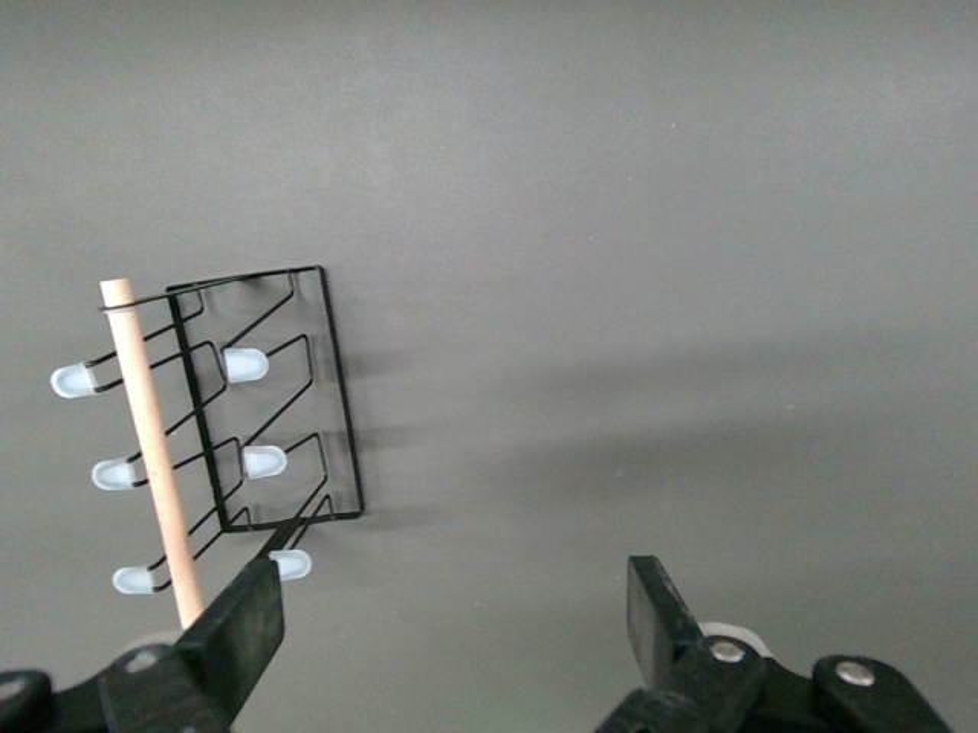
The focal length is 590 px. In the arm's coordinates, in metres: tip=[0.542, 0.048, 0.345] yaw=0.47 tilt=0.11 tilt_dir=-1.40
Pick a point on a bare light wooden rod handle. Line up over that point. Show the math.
Bare light wooden rod handle: pixel (116, 290)
Where the gripper would land: (494, 367)
Error right in the picture ~ -0.202 m
Error up in the picture ~ 0.080 m
Picture right, in the arm's axes = (cos(yaw), sin(yaw)) = (cos(0.47), sin(0.47)) = (0.892, 0.453)
Picture up, in the arm's axes = (-sin(yaw), cos(yaw)) = (-0.453, 0.892)
Move = error right * picture right + error up * picture up = -0.202 * (0.892, 0.453) + 0.080 * (-0.453, 0.892) = (-0.216, -0.020) m
New position = tip + move = (0.542, 0.048) + (-0.216, -0.020) = (0.326, 0.028) m
Distance to move = sqrt((-0.216)**2 + (-0.020)**2) = 0.217 m
Lined up before moving (within 0.02 m)? 0.217 >= 0.02, so no
